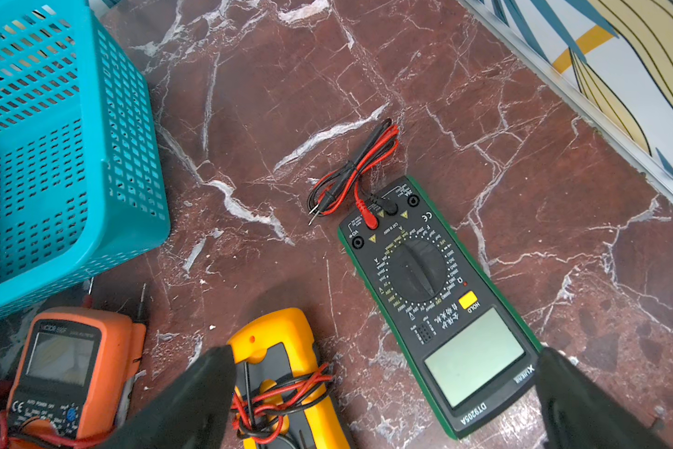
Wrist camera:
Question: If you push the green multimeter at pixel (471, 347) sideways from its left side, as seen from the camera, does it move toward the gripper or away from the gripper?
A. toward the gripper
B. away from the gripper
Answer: B

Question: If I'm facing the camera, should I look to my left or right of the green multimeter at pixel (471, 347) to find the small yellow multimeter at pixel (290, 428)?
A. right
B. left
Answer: A

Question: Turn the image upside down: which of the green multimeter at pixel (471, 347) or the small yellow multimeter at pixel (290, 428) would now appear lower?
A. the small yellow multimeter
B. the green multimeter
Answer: B

